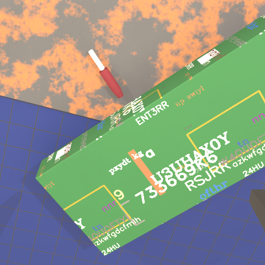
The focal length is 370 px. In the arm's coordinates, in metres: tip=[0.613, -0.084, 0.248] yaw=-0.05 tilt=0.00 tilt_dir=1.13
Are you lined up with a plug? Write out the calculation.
Plug: at (107, 75)
Where the gripper would land: (106, 58)
Error right in the picture: about 0.001 m
Error up in the picture: about -0.013 m
Picture right, in the arm's axes = (cos(yaw), sin(yaw)) = (cos(-0.05), sin(-0.05)) = (0.999, -0.050)
Picture up, in the arm's axes = (-sin(yaw), cos(yaw)) = (0.050, 0.999)
Move = error right * picture right + error up * picture up = 0.001 * (0.999, -0.050) + (-0.013) * (0.050, 0.999) = (0.000, -0.013) m
Target = tip + move = (0.613, -0.084) + (0.000, -0.013) = (0.613, -0.097) m
Distance to move = sqrt(0.000^2 + (-0.013)^2) = 0.013 m
Lined up (within 0.02 m)? 0.013 < 0.02, so yes
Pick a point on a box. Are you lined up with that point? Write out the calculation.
Box: at (187, 137)
Where the gripper would land: (106, 58)
Error right in the picture: about 0.063 m
Error up in the picture: about -0.053 m
Picture right, in the arm's axes = (cos(yaw), sin(yaw)) = (cos(-0.05), sin(-0.05)) = (0.999, -0.050)
Picture up, in the arm's axes = (-sin(yaw), cos(yaw)) = (0.050, 0.999)
Move = error right * picture right + error up * picture up = 0.063 * (0.999, -0.050) + (-0.053) * (0.050, 0.999) = (0.060, -0.056) m
Target = tip + move = (0.613, -0.084) + (0.060, -0.056) = (0.673, -0.140) m
Distance to move = sqrt(0.060^2 + (-0.056)^2) = 0.082 m
Lined up (within 0.02 m)? 0.082 >= 0.02, so no
